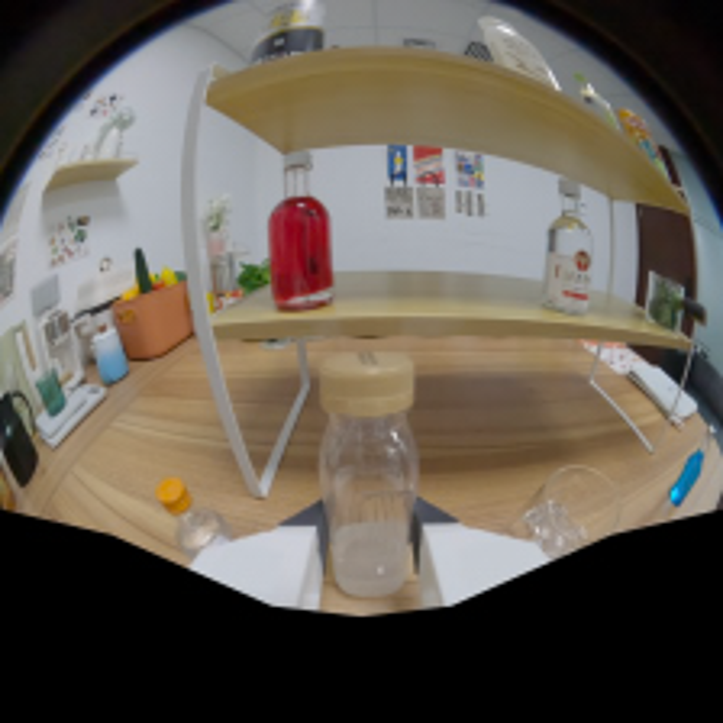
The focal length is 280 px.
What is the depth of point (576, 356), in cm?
46.5
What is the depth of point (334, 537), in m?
0.099
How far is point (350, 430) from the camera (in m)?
0.091
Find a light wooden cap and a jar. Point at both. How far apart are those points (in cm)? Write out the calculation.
Light wooden cap: pixel (366, 382), depth ≈ 8.5 cm
Jar: pixel (366, 456), depth ≈ 8.9 cm
Offset across the image ≈ 2.5 cm
Depth offset = 8.9 - 8.5 = 0.4 cm
Straight-line distance = sqrt(offset across the image^2 + depth offset^2) = sqrt(2.5^2 + 0.4^2) = 2.5 cm
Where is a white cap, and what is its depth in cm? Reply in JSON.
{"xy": [301, 159], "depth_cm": 13.1}
